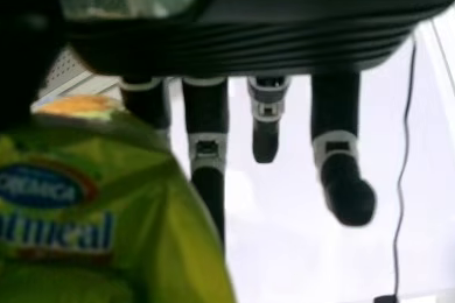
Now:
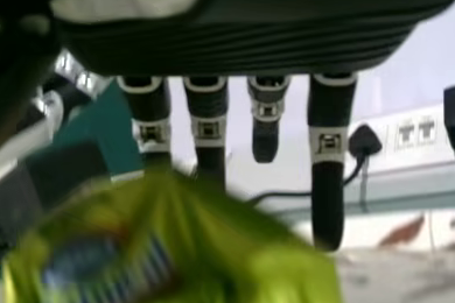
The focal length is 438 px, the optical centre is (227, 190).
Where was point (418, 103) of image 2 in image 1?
[352, 301]
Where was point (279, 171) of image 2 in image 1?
out of view
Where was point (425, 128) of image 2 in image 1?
out of view
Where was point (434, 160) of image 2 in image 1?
out of view
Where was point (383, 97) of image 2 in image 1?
[323, 291]
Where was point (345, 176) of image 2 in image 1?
out of view
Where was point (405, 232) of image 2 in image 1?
out of view
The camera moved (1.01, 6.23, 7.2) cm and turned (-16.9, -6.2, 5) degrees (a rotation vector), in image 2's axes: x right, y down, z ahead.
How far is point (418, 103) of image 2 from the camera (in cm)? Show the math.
Match in image 1: (352, 301)
Lens distortion: too large to triangulate
Depth by eye ≈ 47.8 cm
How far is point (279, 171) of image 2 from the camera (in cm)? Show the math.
Match in image 1: out of view, so can't triangulate
Depth by eye ≈ 54.0 cm
